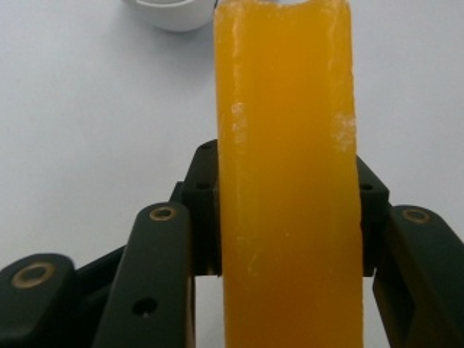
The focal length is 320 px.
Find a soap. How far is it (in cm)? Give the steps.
Position in the image: (283, 70)
Edges: (220, 176), (356, 171)
Apparent size = sqrt((356 - 220)^2 + (176 - 171)^2) = 136 px
True size ≈ 3.3 cm
Distance from the camera = focal length * true size / apparent size = 320 * 3.3 / 136 = 7.8 cm
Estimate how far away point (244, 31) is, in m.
0.075
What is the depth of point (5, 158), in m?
0.208
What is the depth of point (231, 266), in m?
0.075
